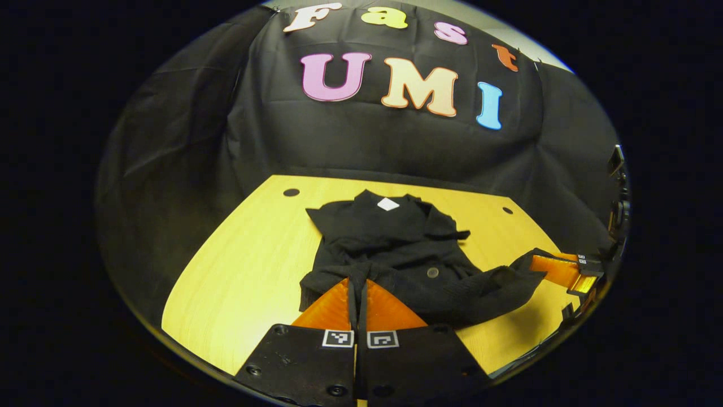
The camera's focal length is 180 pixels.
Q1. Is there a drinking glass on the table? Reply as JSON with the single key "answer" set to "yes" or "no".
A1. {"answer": "no"}

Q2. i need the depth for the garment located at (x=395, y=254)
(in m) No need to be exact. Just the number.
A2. 0.28

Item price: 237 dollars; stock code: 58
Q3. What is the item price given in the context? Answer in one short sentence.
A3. The item price is 237 dollars.

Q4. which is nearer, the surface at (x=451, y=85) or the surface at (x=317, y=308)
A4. surface at (x=317, y=308)

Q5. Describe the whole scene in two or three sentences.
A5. A gripper with orange fingers and black-and-white square markers reaches toward a black garment lying on a yellowish wooden table. Behind the table hangs a dark cloth with colourful letters on it. The view is a round fisheye image with black around the edges.

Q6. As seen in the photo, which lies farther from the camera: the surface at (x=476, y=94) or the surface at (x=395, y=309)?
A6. surface at (x=476, y=94)

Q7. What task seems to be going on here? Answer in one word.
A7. Folding

